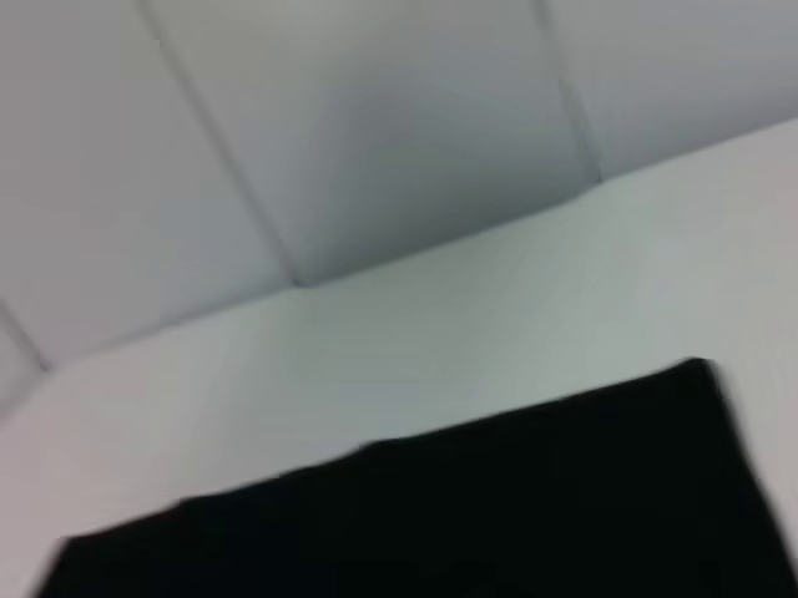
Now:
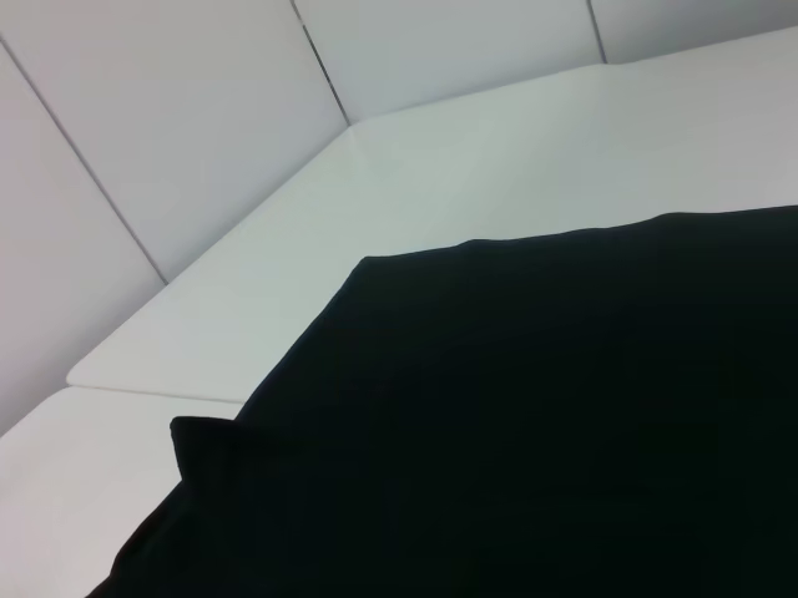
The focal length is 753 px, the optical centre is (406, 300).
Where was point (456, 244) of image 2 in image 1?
[167, 507]
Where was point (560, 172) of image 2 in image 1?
[270, 405]
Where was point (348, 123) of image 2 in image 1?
[43, 370]
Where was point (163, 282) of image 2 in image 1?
out of view
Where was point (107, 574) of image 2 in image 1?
out of view
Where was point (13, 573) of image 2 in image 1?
out of view
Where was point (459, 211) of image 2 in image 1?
[168, 463]
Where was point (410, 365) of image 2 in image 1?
out of view
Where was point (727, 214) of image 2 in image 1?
[425, 435]
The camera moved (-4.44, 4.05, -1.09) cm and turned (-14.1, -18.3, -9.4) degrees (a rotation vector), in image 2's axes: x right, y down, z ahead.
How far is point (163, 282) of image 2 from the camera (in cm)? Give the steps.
Same point in image 1: out of view, so can't triangulate
Depth by eye ~ 94.1 cm
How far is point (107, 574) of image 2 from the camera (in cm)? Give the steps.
Same point in image 1: out of view, so can't triangulate
Depth by eye ~ 49.4 cm
